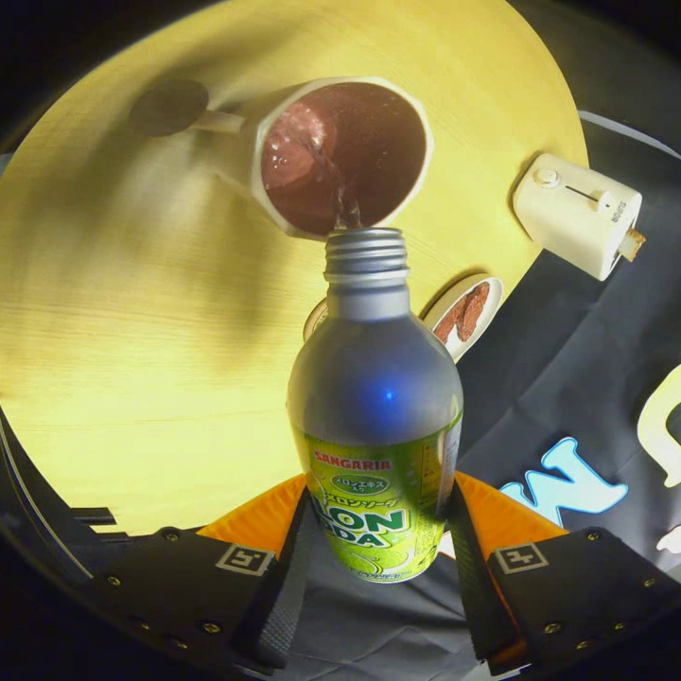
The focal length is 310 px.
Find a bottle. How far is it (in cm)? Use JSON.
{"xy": [373, 389], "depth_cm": 8.6}
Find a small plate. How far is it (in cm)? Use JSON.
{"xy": [440, 308], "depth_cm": 43.9}
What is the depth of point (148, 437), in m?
0.275
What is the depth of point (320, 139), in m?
0.169
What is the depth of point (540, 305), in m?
0.669
